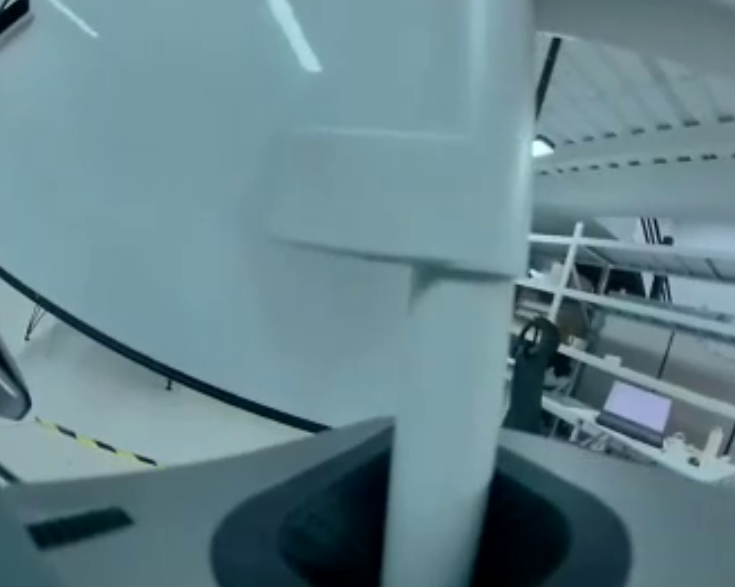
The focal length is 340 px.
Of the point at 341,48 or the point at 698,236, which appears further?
the point at 698,236

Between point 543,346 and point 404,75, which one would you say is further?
point 543,346

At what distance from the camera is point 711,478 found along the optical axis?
886mm

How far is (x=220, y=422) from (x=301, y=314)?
168.0 centimetres

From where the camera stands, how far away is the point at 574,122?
237.8cm

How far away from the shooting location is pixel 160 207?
503mm

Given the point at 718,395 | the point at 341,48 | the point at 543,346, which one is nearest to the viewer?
the point at 341,48

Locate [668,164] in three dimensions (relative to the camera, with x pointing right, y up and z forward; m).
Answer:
(2.694, 1.103, 2.162)

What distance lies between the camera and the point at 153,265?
0.51 metres

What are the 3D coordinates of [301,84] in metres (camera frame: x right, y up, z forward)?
(-0.119, 0.334, 0.491)

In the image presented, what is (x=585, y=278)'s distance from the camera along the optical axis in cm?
270.9

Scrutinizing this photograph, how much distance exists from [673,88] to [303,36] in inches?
99.48

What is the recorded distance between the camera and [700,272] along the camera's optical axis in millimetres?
1725

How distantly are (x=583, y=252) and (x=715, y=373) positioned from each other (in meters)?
1.83

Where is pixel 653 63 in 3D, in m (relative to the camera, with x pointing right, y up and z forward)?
(1.783, 1.436, 1.365)

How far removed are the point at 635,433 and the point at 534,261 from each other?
2099 millimetres

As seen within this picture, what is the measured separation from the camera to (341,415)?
553 millimetres

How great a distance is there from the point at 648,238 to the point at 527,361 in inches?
177.77

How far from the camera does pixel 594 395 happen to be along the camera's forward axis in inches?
116.64

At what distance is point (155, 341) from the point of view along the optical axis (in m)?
0.53

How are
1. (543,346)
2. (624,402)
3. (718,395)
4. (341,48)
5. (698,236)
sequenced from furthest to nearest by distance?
1. (698,236)
2. (718,395)
3. (624,402)
4. (543,346)
5. (341,48)

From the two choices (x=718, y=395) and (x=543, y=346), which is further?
(x=718, y=395)

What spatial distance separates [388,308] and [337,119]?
0.31 m
